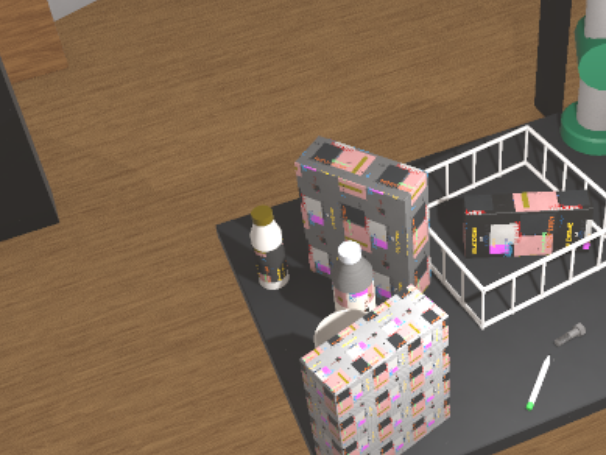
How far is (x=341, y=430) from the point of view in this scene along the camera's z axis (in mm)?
1122

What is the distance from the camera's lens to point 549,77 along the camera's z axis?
285.0 cm

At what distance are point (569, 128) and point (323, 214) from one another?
48.4 cm

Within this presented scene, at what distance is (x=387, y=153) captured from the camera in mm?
2933

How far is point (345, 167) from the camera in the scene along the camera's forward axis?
4.285 ft

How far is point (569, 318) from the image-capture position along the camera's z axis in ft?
4.468

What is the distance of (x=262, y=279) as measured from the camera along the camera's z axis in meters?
1.452

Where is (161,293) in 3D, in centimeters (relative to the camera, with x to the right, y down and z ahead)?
(-37.5, 17.4, 263.6)

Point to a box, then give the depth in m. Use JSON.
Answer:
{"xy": [365, 214], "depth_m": 1.313}

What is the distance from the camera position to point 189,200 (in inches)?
113.48

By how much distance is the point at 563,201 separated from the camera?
139.3 centimetres

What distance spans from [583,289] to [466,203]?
204mm

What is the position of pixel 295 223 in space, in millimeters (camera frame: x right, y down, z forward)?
(-12, -6, 1552)

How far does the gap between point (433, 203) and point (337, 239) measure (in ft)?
0.741

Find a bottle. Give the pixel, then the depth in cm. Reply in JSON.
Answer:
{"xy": [268, 248], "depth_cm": 139.8}
